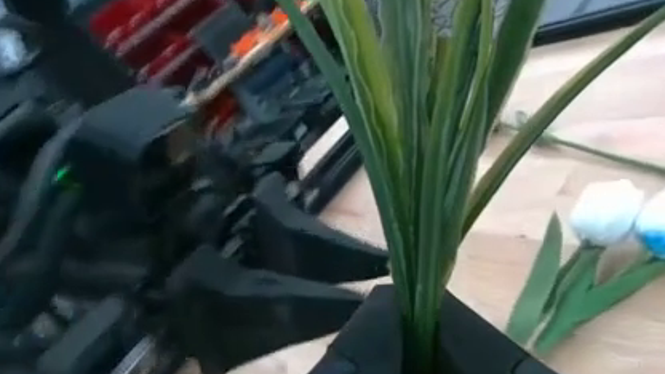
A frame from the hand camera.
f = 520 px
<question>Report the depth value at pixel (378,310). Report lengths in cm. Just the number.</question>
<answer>8.9</answer>
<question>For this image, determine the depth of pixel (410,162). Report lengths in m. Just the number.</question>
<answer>0.095</answer>
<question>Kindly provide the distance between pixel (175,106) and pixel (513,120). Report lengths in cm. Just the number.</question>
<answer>39.2</answer>
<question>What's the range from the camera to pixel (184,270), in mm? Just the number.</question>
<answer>210</answer>
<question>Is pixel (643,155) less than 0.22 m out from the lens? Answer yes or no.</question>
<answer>no</answer>
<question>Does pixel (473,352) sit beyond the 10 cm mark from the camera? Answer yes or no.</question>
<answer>no</answer>
